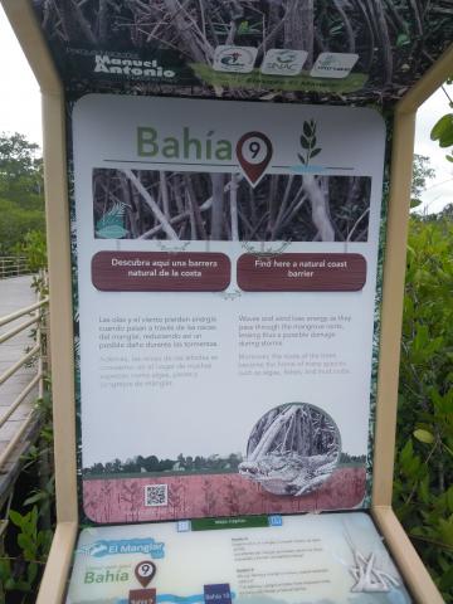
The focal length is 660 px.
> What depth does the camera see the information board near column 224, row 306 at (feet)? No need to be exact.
4 ft
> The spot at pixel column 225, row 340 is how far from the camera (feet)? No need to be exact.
4 ft
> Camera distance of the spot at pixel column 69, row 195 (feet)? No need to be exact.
4 ft
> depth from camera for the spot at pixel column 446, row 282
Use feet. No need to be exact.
5 ft
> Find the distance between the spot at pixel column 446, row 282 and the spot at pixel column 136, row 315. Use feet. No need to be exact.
3 ft
